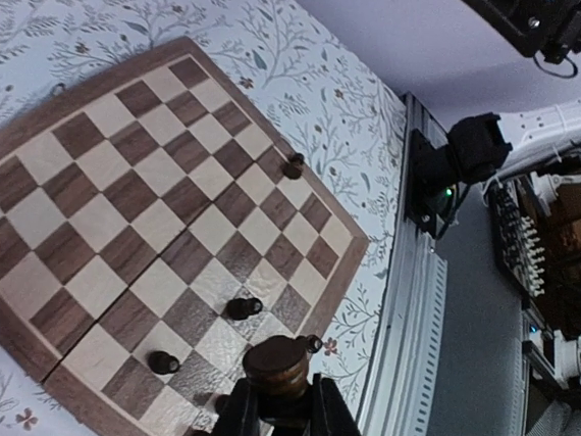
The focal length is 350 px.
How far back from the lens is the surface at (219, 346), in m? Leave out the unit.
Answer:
0.224
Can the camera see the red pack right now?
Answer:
No
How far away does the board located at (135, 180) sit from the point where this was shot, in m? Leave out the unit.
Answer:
0.226
